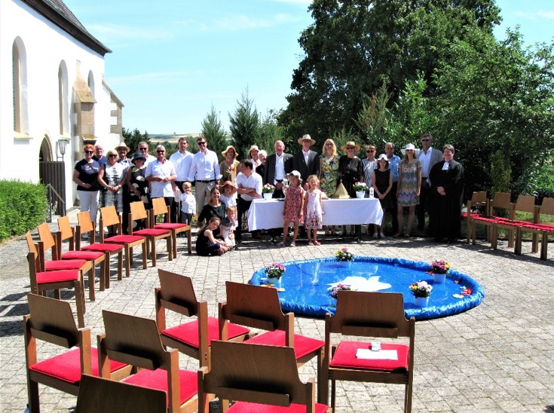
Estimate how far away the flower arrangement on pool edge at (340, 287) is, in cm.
886.7
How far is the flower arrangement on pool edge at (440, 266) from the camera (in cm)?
995.3
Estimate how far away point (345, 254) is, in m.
11.547
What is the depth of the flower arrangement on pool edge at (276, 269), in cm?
964.8
